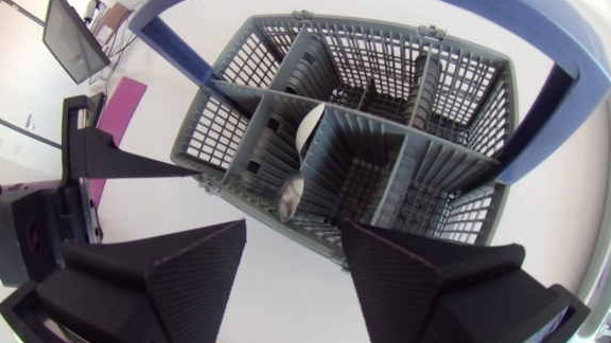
Operator: depth from camera for the spot at (361, 250)
Robot: 9.1 cm.
Operator: Which is at less depth: the basket at (227, 132) or the spot at (324, 188)?
Robot: The spot at (324, 188).
Operator: closer to camera: the spot at (243, 36) or the spot at (106, 162)?
Robot: The spot at (106, 162).
